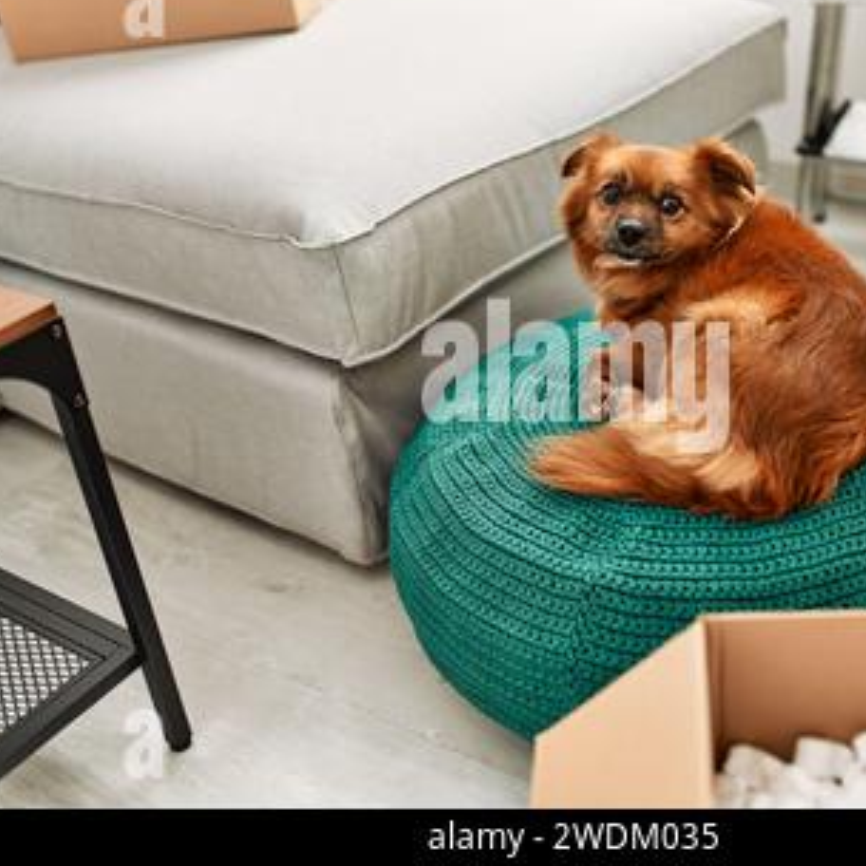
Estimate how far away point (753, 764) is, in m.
1.021
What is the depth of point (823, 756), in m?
1.027
